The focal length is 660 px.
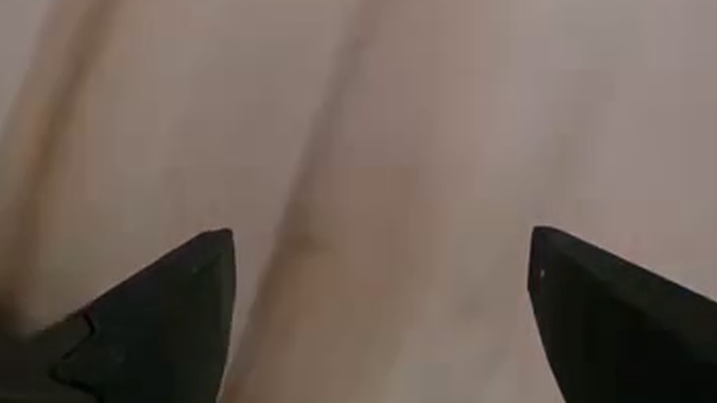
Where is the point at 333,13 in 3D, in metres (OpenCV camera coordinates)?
(-0.008, -0.057, 0.196)

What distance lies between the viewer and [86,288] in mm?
199

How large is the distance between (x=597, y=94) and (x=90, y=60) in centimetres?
15.4

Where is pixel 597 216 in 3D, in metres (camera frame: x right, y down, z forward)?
(0.068, 0.004, 0.193)

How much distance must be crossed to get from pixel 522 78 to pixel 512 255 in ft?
0.170

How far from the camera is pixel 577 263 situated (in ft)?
0.301

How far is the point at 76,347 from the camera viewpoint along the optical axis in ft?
0.219

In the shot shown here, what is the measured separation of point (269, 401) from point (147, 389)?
0.133 m

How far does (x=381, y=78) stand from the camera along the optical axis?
0.196m

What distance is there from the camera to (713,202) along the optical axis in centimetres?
19.2

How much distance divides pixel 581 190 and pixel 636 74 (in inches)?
1.48

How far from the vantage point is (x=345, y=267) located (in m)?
0.196

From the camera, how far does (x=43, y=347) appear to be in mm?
67

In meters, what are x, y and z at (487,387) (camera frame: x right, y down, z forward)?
(0.036, 0.053, 0.194)

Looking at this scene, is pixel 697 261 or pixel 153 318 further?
pixel 697 261

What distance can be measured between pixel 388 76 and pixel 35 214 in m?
0.116

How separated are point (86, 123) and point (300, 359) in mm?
97

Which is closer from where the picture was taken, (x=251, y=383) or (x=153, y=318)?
(x=153, y=318)

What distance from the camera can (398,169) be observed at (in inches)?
7.70

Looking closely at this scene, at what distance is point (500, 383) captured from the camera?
194 mm
